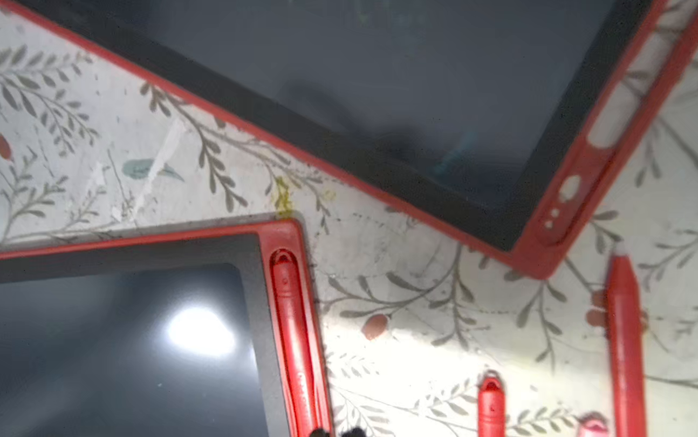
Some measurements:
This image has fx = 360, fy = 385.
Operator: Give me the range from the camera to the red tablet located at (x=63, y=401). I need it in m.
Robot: 0.148 meters
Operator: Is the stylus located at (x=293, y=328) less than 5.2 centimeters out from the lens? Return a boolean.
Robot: false
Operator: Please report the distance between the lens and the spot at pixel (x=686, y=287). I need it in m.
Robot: 0.115 meters
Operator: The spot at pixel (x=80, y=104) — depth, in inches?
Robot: 5.2 inches
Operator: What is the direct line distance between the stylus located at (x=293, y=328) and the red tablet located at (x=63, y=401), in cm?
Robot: 10.9 centimeters
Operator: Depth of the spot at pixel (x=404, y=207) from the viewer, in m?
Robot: 0.120 meters
